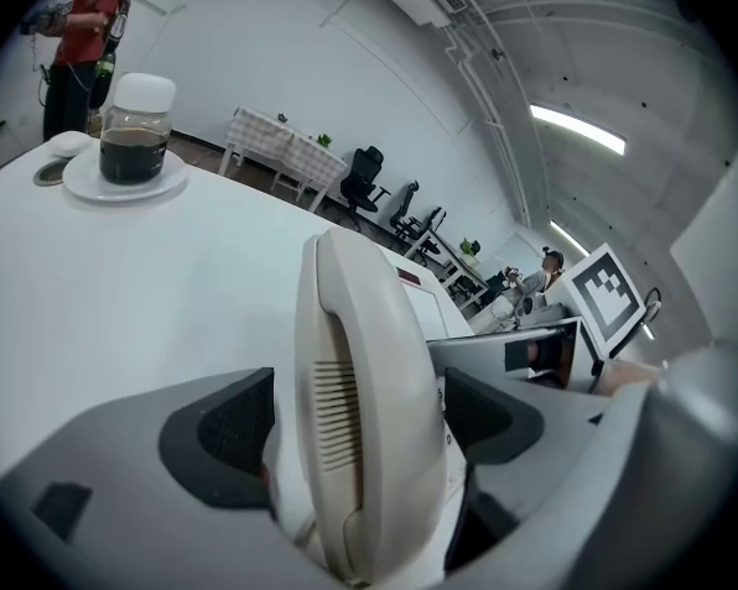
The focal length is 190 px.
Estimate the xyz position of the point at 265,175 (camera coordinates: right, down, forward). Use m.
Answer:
(-1.372, -1.582, 1.998)

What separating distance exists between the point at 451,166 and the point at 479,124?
966mm

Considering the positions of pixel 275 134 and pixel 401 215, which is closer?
pixel 275 134

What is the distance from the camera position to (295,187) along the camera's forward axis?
2.23 m

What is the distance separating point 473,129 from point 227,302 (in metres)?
4.12

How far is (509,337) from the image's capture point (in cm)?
11.9

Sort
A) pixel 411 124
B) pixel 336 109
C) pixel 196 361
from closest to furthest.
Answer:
1. pixel 196 361
2. pixel 336 109
3. pixel 411 124

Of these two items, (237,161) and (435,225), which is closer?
(237,161)

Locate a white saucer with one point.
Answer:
(93, 184)

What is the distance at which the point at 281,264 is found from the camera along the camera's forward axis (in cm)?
18.7

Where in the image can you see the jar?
(133,145)

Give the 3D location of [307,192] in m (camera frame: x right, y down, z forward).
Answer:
(-0.884, -1.480, 2.390)

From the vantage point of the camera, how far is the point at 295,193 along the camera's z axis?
2.16m

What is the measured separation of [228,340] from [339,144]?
114.56 inches

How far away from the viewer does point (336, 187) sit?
2.55 meters

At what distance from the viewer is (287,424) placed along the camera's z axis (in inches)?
3.97

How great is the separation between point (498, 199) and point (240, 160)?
204.04 inches

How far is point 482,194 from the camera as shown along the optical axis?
11.441 ft

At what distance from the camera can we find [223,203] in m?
0.18

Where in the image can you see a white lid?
[145,90]
